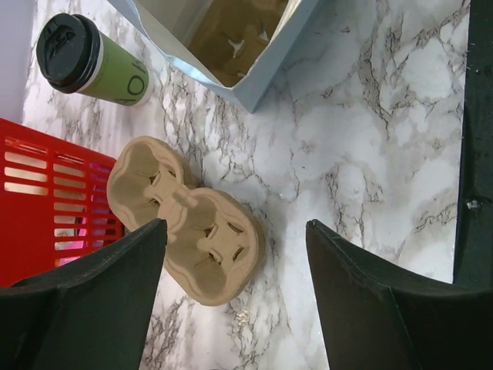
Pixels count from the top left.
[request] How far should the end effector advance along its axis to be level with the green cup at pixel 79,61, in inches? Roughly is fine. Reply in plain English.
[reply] Projected onto the approach axis, the distance from the fingertips to the green cup at pixel 79,61 comes to 9 inches.
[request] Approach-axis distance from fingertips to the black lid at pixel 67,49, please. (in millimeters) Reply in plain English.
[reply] Measured along the approach axis, the fingertips are short of the black lid at pixel 67,49 by 254 millimeters.
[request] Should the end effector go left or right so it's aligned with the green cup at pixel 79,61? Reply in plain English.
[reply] Compared with the jaws, the green cup at pixel 79,61 is off to the left.
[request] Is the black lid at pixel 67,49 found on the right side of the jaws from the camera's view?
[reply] No.
